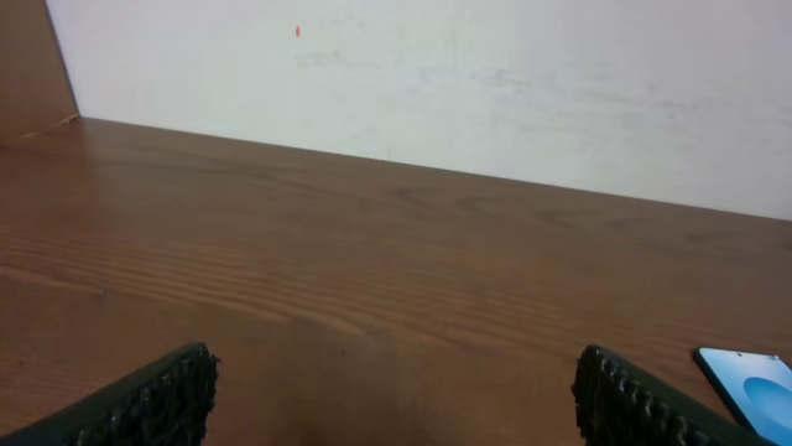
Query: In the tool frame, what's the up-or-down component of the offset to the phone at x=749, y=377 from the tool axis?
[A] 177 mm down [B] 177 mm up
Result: A
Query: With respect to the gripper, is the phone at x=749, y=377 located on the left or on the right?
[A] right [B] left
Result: A
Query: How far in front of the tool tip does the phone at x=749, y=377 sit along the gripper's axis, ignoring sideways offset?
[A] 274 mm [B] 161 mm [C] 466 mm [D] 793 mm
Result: B
